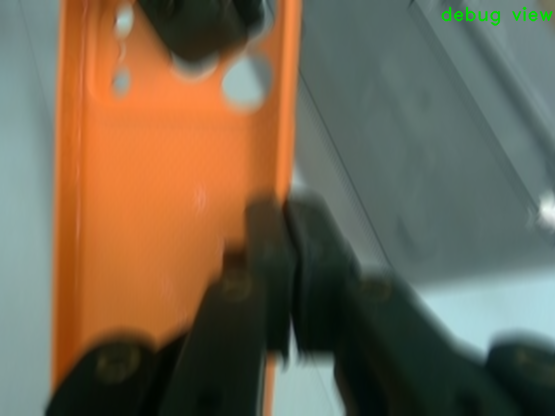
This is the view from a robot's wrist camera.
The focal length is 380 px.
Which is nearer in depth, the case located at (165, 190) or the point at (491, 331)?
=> The case located at (165, 190), I think.
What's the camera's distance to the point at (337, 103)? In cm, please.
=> 21.8 centimeters.
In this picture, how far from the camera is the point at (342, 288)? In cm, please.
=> Close to 6.9 centimeters.
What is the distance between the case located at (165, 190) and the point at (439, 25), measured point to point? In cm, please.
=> I'd say 28.6 centimeters.
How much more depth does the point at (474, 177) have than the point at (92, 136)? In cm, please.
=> Close to 5.0 centimeters.
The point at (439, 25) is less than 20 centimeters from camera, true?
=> No.
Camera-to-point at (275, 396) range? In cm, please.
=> Somewhere near 18.5 centimeters.
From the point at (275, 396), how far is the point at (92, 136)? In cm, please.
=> My estimate is 15.0 centimeters.
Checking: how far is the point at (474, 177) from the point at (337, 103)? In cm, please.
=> Just about 9.5 centimeters.
